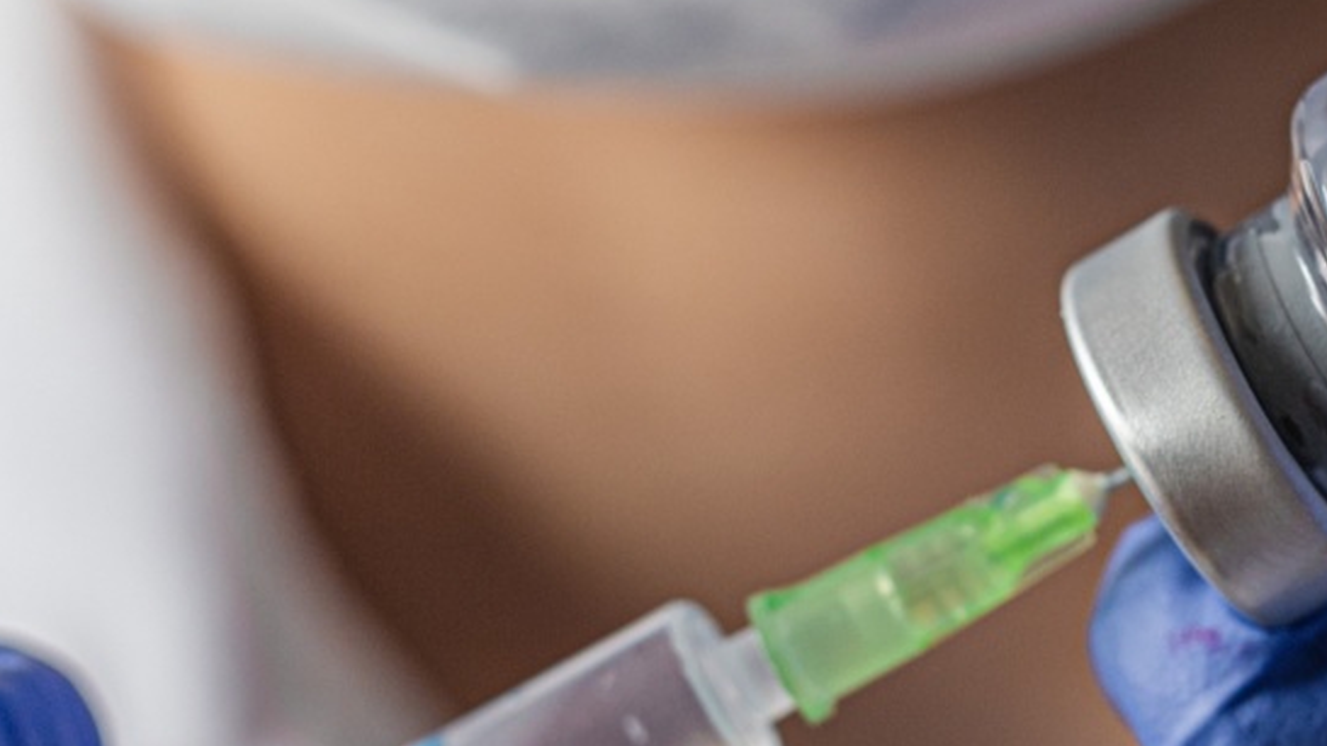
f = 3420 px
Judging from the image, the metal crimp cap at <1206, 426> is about 0.8 in long.
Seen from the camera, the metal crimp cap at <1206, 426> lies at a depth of 6.4 in.
